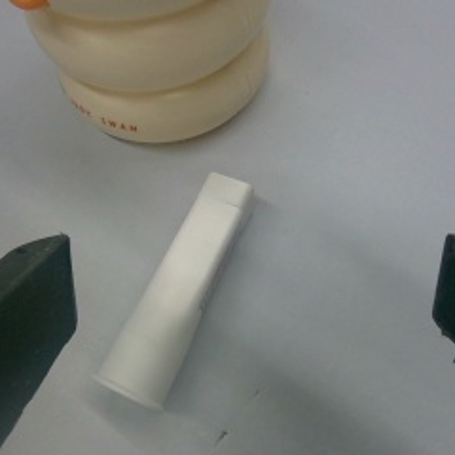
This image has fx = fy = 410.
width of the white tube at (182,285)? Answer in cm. 2.1 cm.
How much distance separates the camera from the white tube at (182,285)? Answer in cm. 14.2 cm.
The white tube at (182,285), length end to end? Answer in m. 0.085 m.
